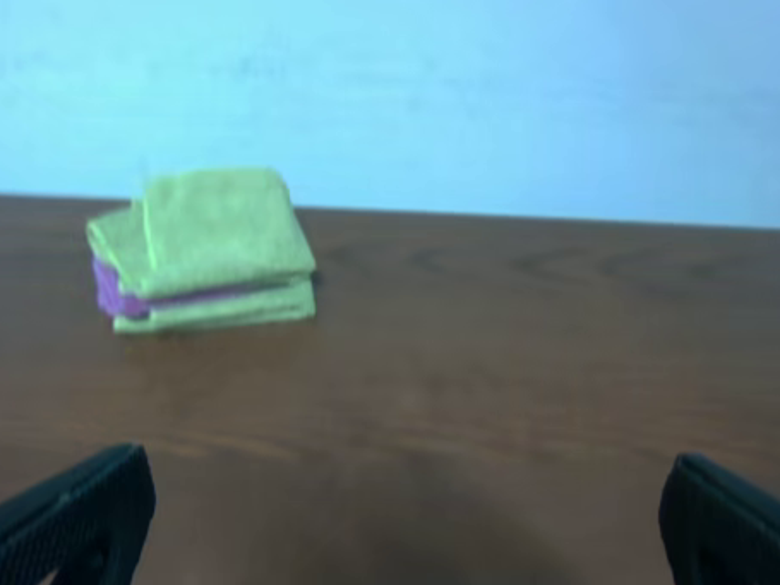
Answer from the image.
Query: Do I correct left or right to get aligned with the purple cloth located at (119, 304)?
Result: left
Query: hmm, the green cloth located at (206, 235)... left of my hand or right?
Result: left
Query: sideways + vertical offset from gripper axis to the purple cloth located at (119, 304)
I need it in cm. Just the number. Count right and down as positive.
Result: [-22.9, 14.2]
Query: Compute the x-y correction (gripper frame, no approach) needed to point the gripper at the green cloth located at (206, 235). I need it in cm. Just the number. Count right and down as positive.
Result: [-16.7, 10.2]
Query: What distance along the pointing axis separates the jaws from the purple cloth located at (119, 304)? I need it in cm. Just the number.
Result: 31.9
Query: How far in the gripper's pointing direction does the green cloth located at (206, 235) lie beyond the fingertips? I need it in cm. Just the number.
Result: 36.8
